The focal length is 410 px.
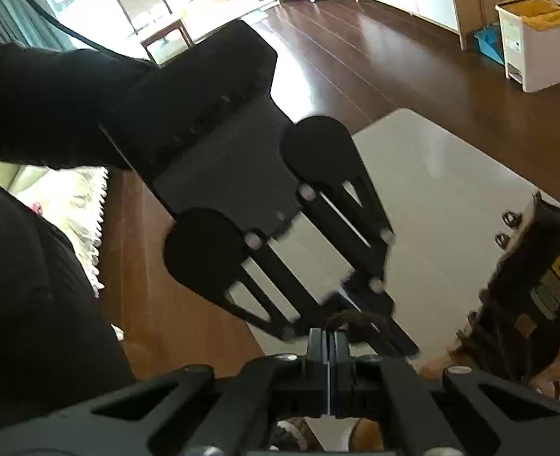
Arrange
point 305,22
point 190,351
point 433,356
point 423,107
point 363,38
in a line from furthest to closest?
point 305,22
point 363,38
point 423,107
point 190,351
point 433,356

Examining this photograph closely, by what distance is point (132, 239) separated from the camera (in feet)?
5.935

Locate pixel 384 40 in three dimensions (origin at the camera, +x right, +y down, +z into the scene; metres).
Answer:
(0.599, -1.136, 2.189)

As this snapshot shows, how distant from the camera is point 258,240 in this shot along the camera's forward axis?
8.48 inches

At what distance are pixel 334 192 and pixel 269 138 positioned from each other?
0.048 m

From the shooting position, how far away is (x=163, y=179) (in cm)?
20.2

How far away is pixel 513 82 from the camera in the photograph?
1.553 meters

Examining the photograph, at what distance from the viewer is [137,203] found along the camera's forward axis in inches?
78.30

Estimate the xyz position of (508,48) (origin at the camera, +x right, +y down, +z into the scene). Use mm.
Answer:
(959, -798, 1415)

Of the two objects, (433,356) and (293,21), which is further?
(293,21)

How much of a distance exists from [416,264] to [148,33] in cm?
318.3

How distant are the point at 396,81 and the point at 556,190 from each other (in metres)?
1.025

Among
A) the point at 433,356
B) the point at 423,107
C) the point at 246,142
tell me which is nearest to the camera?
the point at 246,142

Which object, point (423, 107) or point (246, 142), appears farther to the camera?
point (423, 107)

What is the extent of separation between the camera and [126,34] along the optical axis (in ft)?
10.736

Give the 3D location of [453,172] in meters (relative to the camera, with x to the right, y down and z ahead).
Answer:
(0.222, -0.074, 0.483)

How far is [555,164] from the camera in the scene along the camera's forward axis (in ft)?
3.877

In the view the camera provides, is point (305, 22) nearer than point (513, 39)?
No

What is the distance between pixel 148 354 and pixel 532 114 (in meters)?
1.770

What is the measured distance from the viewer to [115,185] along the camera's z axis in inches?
87.58

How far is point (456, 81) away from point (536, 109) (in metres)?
0.439

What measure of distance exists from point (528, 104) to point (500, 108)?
5.26 inches

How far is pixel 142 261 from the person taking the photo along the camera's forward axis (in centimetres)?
168.0
